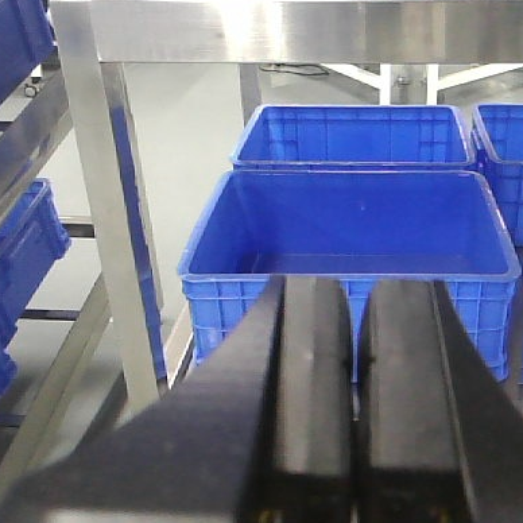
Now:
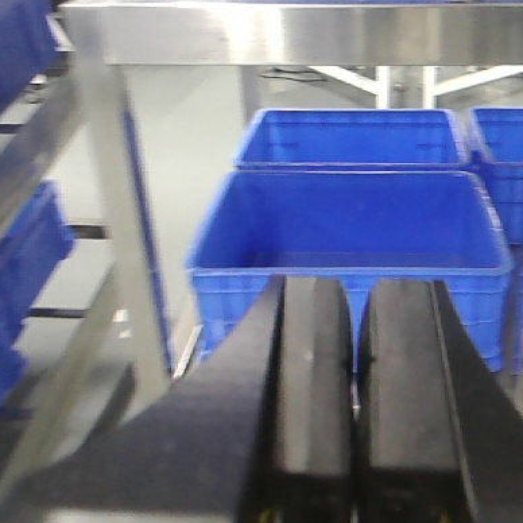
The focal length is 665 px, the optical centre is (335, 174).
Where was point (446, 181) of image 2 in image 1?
[451, 181]
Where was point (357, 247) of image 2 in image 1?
[359, 249]
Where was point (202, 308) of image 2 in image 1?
[196, 315]
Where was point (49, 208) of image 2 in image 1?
[44, 207]
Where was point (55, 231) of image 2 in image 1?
[51, 230]
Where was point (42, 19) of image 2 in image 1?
[38, 12]
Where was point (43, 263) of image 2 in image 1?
[37, 263]
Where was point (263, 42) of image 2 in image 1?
[262, 38]
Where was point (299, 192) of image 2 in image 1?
[300, 192]
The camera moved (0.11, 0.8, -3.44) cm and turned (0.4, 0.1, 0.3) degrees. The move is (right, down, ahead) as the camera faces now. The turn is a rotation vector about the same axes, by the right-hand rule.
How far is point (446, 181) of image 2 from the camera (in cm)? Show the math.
Same point in image 1: (451, 181)
Lens distortion: small
Without the rotation = (451, 181) rotated by (-0.4, -0.1, -0.3) degrees = (450, 185)
Parallax in x = 450 - 446 = 4 px, too small to triangulate
Estimated depth: about 110.4 cm
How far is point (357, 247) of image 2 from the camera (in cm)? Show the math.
Same point in image 1: (359, 249)
Lens distortion: small
Without the rotation = (359, 249) rotated by (-0.4, -0.1, -0.3) degrees = (358, 254)
Parallax in y = 254 - 247 = 7 px, too small to triangulate
Estimated depth: about 113.5 cm
